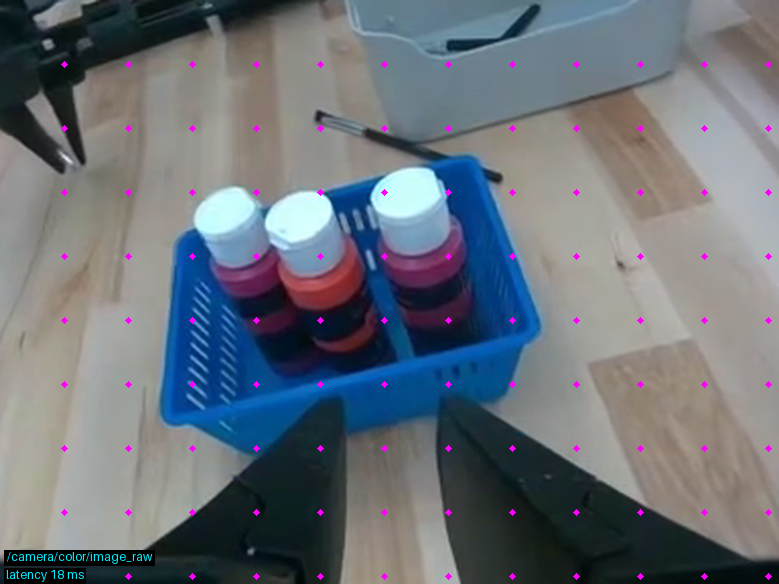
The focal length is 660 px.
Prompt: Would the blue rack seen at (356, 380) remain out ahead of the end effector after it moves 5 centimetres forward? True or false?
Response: True

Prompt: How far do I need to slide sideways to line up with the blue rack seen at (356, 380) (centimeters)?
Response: left 0.4

